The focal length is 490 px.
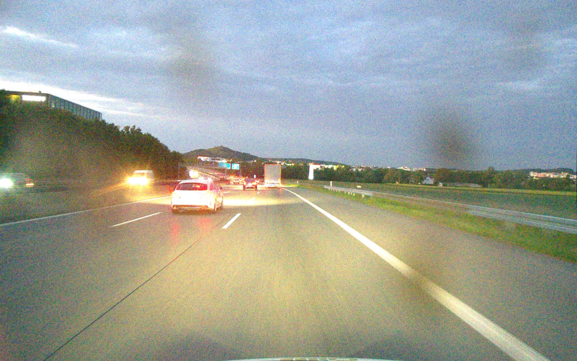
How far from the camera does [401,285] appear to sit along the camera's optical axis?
280 inches

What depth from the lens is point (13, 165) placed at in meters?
63.9

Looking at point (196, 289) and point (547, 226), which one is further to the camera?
point (547, 226)

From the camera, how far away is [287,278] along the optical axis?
24.5 feet

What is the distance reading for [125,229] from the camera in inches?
563

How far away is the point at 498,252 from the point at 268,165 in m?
68.0

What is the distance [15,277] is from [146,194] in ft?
93.3

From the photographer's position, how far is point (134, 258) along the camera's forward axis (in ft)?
30.1

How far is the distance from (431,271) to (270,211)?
1513cm

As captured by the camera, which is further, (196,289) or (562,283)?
(562,283)

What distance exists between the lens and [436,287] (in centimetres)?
692

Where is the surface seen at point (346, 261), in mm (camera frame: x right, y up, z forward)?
(991, -1485, 9009)

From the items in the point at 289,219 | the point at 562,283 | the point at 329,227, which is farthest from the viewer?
the point at 289,219

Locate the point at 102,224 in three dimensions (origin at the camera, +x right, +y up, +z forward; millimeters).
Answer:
(-6273, -1457, 15909)

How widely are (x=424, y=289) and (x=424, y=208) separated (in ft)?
49.0

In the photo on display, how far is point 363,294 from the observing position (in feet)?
21.5

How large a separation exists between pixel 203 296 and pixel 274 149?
71922 mm

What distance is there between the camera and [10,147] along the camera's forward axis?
71.2 m

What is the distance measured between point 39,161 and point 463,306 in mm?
77360

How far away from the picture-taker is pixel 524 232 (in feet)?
43.0

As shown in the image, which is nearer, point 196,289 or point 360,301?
point 360,301

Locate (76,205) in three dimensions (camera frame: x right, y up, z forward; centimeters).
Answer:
(-1002, -125, 2243)

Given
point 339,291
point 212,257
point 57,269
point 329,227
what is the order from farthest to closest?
1. point 329,227
2. point 212,257
3. point 57,269
4. point 339,291
